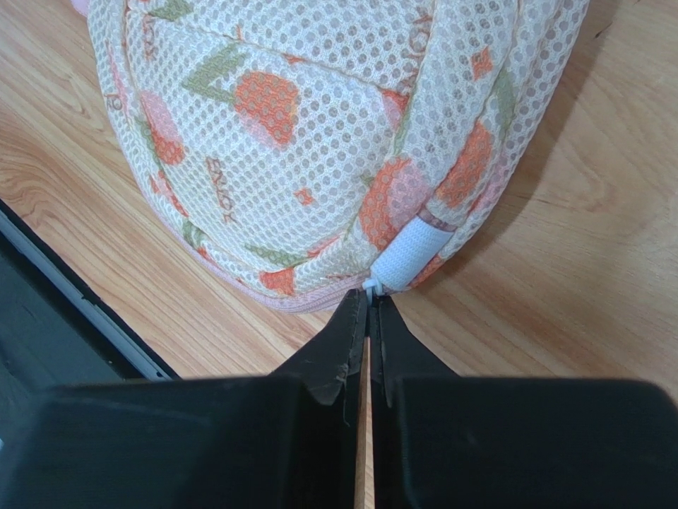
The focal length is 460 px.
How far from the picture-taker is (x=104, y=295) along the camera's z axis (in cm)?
24.3

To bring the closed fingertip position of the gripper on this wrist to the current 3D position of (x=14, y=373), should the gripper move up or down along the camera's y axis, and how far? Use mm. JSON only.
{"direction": "down", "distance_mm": 56}

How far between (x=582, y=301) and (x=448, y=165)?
0.059 metres

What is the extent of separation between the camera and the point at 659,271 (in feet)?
0.385

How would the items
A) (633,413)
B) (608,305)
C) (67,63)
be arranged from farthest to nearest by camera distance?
1. (67,63)
2. (608,305)
3. (633,413)

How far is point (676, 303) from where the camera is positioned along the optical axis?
116 millimetres

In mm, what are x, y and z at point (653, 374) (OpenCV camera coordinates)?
(89, 34, 122)

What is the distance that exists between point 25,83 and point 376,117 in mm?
221

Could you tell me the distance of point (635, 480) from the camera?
0.028 m

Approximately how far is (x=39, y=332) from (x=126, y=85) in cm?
18.6

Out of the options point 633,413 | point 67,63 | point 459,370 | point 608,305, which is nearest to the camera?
point 633,413

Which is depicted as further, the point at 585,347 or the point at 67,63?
the point at 67,63

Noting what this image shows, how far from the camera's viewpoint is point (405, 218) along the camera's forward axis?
0.121 metres

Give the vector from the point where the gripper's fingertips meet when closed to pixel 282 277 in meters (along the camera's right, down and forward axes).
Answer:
(-0.029, -0.009, 0.002)

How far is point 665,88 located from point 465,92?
5.4 centimetres

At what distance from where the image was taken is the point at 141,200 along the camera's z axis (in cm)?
21.5

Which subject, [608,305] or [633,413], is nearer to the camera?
[633,413]

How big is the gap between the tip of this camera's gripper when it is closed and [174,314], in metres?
0.111

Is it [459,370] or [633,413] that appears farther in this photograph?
[459,370]

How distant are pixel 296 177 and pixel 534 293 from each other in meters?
0.079

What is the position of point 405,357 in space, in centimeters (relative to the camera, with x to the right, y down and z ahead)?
(1.4, 2.1, 9.1)

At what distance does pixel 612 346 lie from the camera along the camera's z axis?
12.6cm

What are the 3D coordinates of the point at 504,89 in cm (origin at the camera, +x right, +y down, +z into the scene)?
(4.0, -4.0, 10.7)

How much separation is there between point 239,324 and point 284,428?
16.9 centimetres

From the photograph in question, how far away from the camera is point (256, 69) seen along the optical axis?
12.6 centimetres

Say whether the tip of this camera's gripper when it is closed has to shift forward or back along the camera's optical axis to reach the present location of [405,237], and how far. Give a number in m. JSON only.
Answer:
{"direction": "back", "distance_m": 0.026}

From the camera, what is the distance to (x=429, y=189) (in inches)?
4.54
